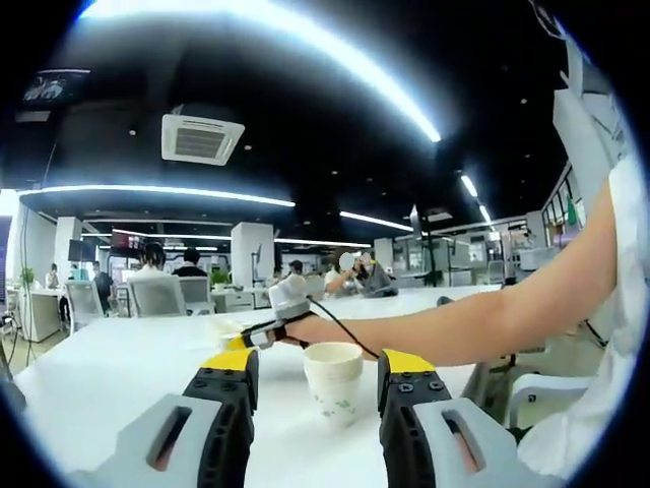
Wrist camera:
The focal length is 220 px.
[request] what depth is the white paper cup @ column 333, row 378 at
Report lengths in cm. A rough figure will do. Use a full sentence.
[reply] In this image, the depth of the white paper cup @ column 333, row 378 is roughly 21 cm.
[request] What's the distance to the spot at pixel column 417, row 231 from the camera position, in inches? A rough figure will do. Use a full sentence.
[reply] The z-distance from the camera to the spot at pixel column 417, row 231 is 76 in.
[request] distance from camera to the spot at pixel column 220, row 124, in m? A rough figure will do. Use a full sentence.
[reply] The z-distance from the camera to the spot at pixel column 220, row 124 is 1.72 m.
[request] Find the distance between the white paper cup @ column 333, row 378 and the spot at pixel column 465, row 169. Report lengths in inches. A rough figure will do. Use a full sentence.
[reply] Between the white paper cup @ column 333, row 378 and the spot at pixel column 465, row 169, the distance is 167 in.
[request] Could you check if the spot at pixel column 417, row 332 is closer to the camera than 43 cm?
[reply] Yes
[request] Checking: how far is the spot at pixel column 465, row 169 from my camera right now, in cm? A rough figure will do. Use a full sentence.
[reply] Seen from the camera, the spot at pixel column 465, row 169 lies at a depth of 308 cm.
